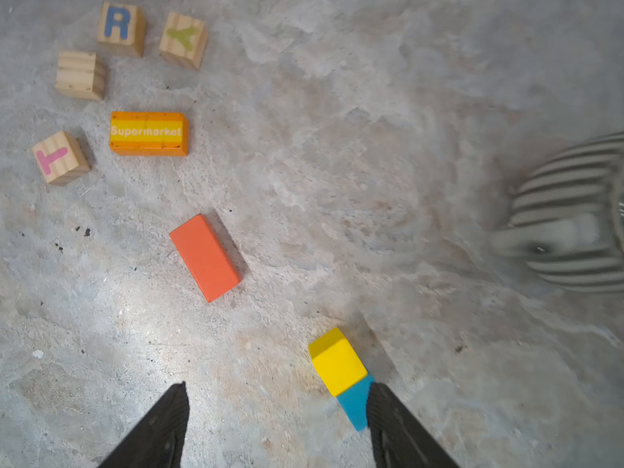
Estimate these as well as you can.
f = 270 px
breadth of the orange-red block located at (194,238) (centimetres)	3
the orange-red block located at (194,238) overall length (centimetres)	6
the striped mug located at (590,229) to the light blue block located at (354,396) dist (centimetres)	17
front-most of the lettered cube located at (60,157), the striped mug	striped mug
